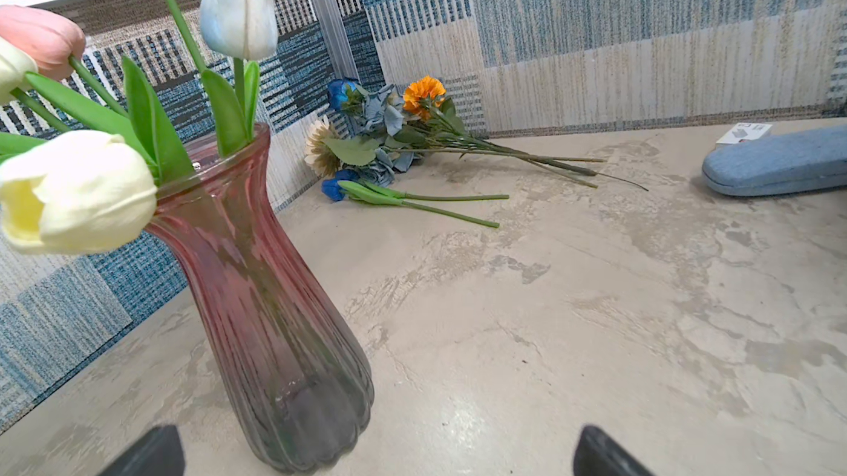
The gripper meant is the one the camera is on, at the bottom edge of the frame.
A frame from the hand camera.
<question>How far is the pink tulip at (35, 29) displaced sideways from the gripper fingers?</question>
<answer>Around 6.8 inches to the left.</answer>
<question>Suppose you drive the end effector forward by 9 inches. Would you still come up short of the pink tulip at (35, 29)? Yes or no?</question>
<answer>No</answer>
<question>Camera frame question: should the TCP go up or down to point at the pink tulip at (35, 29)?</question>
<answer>Up, toward the pink tulip at (35, 29).</answer>
